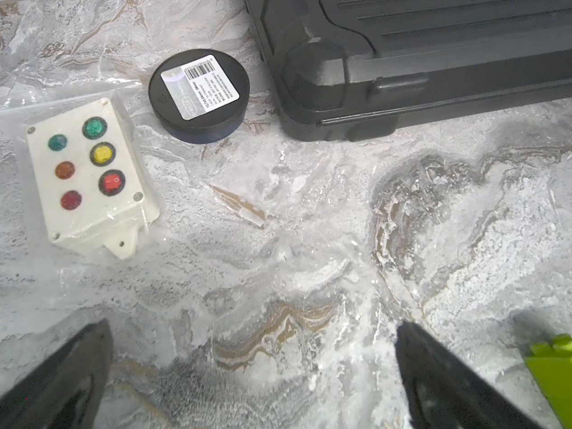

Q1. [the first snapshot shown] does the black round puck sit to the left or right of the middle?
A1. left

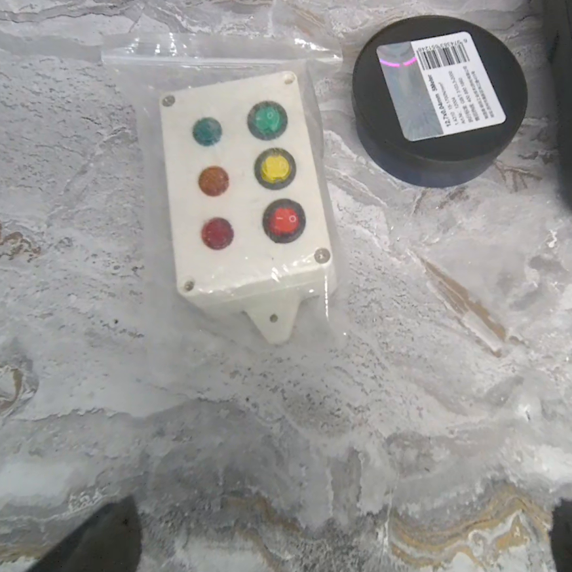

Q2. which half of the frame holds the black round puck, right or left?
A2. right

